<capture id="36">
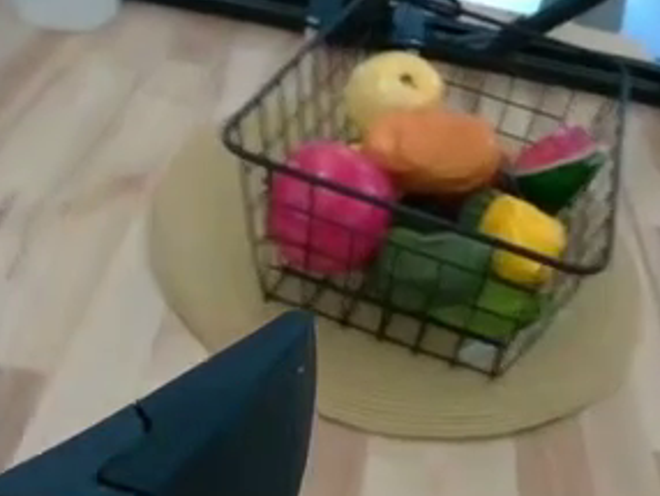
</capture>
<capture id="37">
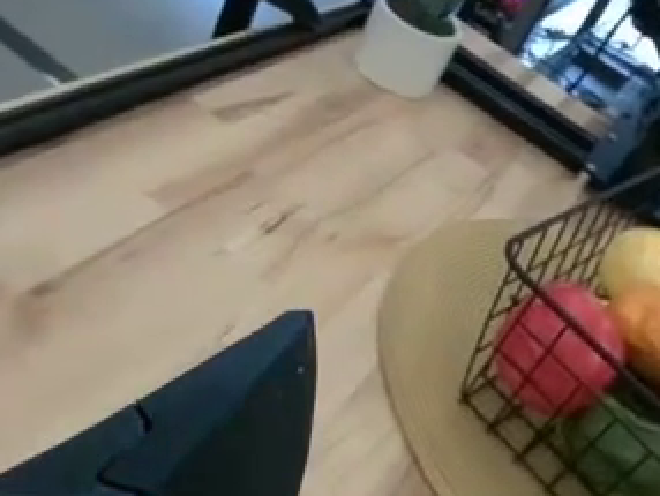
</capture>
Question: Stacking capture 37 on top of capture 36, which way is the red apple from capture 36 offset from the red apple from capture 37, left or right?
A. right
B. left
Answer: B

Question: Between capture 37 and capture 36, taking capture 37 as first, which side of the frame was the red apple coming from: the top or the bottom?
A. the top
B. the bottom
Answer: B

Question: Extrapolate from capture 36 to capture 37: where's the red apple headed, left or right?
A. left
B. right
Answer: B

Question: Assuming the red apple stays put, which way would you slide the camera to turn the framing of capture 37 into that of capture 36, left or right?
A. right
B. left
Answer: A

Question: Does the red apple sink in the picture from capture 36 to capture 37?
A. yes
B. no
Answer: A

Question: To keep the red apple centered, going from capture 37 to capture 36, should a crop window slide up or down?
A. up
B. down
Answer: A

